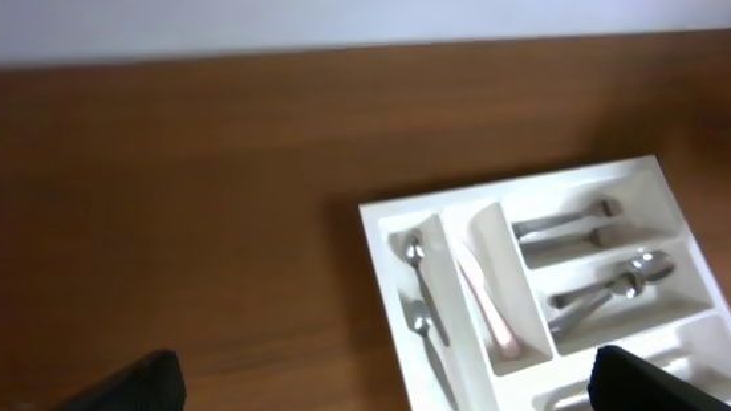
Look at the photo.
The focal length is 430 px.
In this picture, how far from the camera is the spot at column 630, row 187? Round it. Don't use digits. Fifty-nine centimetres.
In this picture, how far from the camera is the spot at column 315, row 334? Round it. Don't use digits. Forty-eight centimetres.
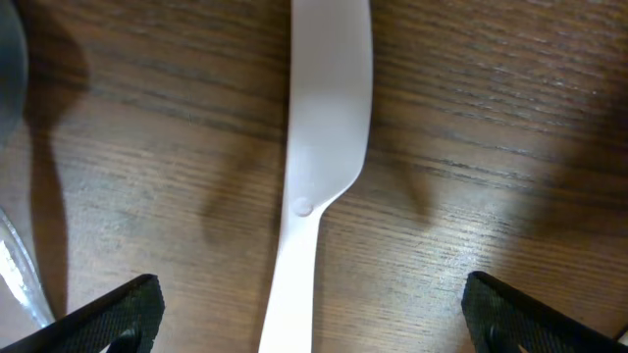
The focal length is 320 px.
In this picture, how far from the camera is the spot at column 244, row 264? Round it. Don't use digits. Eleven centimetres.
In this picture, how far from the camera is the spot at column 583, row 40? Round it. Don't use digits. Eight centimetres.
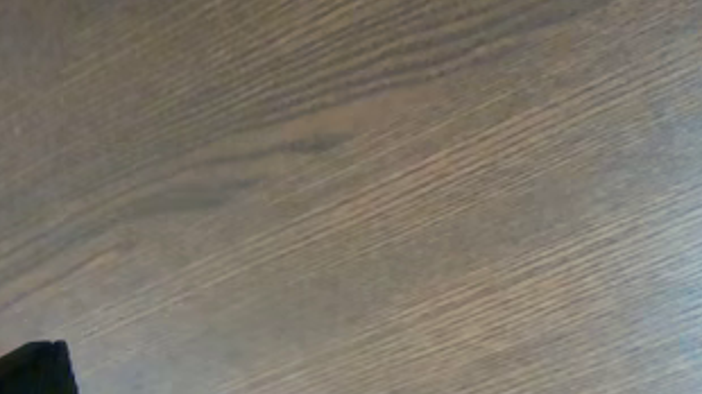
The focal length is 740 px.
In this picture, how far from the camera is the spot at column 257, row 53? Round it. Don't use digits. Twenty-seven centimetres.
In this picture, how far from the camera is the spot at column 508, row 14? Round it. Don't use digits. Twenty-four centimetres.
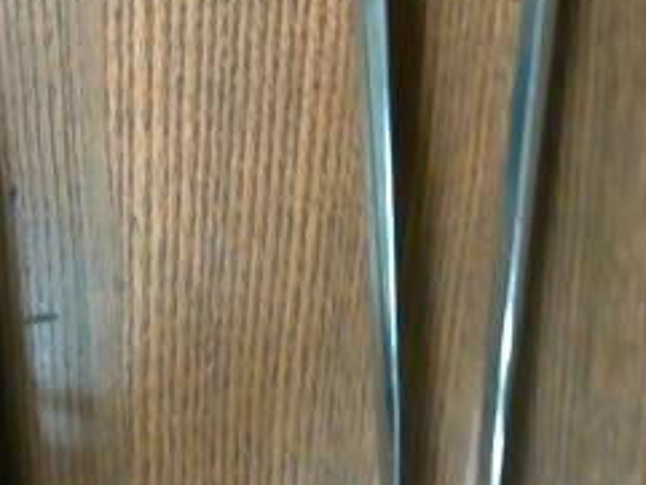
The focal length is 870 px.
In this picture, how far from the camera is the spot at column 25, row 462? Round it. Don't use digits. Twenty centimetres.
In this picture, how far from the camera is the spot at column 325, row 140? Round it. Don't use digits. Seventeen centimetres.
